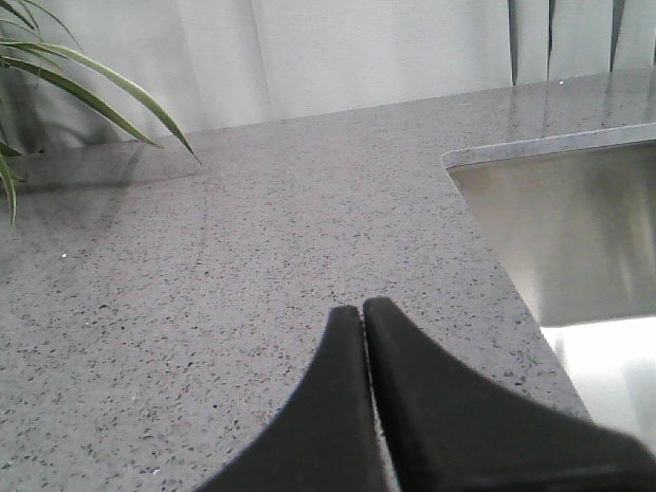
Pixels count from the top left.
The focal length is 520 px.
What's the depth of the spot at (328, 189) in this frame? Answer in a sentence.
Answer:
It's roughly 17.0 inches from the lens.
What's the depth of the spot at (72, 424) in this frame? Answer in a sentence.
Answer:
It's roughly 9.6 inches from the lens.
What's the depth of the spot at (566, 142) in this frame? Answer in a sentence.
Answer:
It's roughly 17.9 inches from the lens.
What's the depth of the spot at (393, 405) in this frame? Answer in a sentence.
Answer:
It's roughly 3.1 inches from the lens.
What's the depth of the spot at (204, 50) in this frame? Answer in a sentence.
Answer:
It's roughly 23.1 inches from the lens.
